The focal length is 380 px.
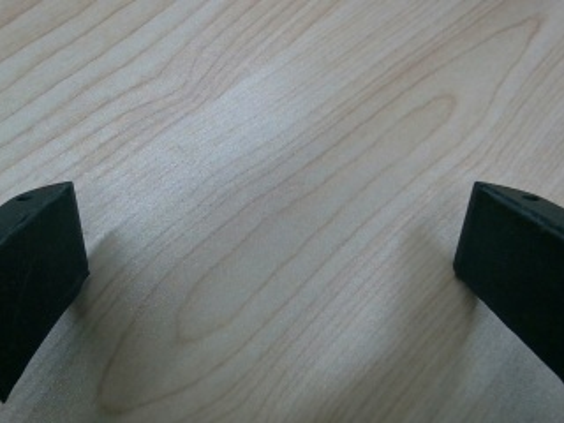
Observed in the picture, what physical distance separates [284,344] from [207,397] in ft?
0.072

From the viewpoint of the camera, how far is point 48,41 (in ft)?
0.390

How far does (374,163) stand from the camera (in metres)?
0.114

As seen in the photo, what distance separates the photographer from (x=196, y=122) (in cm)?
11.4

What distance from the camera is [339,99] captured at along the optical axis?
0.397 feet

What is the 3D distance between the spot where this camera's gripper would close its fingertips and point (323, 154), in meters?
0.023

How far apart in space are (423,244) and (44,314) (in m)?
0.092

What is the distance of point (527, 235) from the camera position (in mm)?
74

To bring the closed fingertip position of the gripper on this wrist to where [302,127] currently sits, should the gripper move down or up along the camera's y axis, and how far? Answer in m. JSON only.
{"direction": "up", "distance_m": 0.027}

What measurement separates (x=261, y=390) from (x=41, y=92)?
0.354ft

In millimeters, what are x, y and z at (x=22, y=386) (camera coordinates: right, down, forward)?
(-61, 41, 84)

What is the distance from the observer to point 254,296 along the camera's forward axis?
9.7 cm

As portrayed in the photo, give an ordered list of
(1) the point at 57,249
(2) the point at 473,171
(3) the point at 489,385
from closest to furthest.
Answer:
(1) the point at 57,249 < (3) the point at 489,385 < (2) the point at 473,171

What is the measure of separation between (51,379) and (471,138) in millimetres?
132

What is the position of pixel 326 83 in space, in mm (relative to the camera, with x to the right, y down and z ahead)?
(14, -40, 123)

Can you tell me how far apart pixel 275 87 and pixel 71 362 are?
0.096 m

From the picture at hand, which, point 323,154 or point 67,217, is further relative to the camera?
point 323,154

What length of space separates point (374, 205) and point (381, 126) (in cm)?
2.6

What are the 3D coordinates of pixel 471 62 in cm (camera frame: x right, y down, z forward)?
(6.2, -4.9, 13.1)

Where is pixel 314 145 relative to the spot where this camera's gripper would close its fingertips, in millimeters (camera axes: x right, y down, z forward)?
(10, -22, 3)

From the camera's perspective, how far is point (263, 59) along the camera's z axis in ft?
0.408

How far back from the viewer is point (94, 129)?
109mm

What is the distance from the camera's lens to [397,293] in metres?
0.101

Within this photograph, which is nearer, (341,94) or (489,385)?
(489,385)

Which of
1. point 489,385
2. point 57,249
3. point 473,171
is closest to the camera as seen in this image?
point 57,249

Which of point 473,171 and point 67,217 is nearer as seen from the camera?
point 67,217

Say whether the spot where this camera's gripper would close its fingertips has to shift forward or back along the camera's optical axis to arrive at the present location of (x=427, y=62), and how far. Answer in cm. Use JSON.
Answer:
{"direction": "forward", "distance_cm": 1.8}
